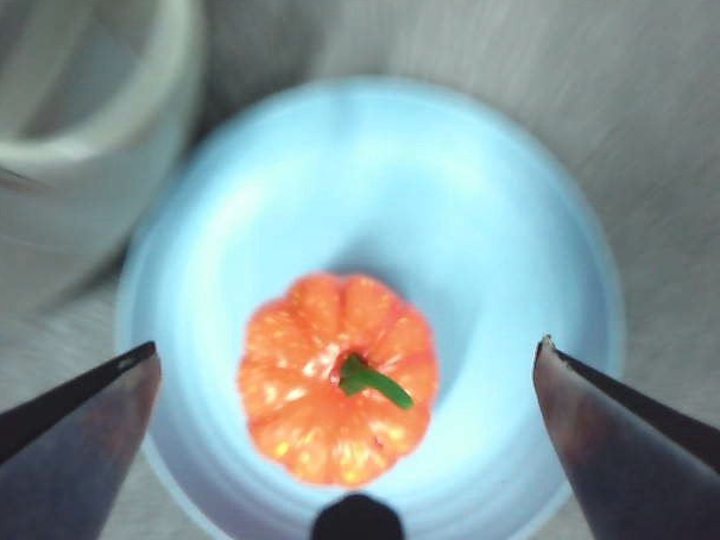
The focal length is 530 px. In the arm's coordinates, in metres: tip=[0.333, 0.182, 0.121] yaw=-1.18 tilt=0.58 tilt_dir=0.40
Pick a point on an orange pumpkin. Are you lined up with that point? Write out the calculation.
Orange pumpkin: at (338, 380)
Going straight down, the gripper lands at: (348, 359)
Offset right in the picture ≈ -0.003 m
Offset up in the picture ≈ -0.007 m
Picture right, in the arm's axes = (cos(yaw), sin(yaw)) = (cos(-1.18), sin(-1.18)) = (0.381, -0.925)
Picture up, in the arm's axes = (-sin(yaw), cos(yaw)) = (0.925, 0.381)
Move = offset right × picture right + offset up × picture up = -0.003 × (0.381, -0.925) + (-0.007) × (0.925, 0.381) = (-0.008, 0.000) m
New position = tip + move = (0.333, 0.182) + (-0.008, 0.000) = (0.325, 0.182) m
Distance to move = √((-0.008)² + 0.000²) = 0.008 m
Lined up (within 0.02 m)? 0.008 < 0.02, so yes
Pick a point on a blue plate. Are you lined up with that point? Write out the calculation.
Blue plate: at (399, 182)
Going straight down, the gripper lands at: (348, 359)
Offset right in the picture ≈ 0.024 m
Offset up in the picture ≈ 0.081 m
Picture right, in the arm's axes = (cos(yaw), sin(yaw)) = (cos(-1.18), sin(-1.18)) = (0.381, -0.925)
Picture up, in the arm's axes = (-sin(yaw), cos(yaw)) = (0.925, 0.381)
Move = offset right × picture right + offset up × picture up = 0.024 × (0.381, -0.925) + 0.081 × (0.925, 0.381) = (0.084, 0.009) m
New position = tip + move = (0.333, 0.182) + (0.084, 0.009) = (0.417, 0.191) m
Distance to move = √(0.084² + 0.009²) = 0.084 m
Lined up (within 0.02 m)? 0.084 ≥ 0.02, so no
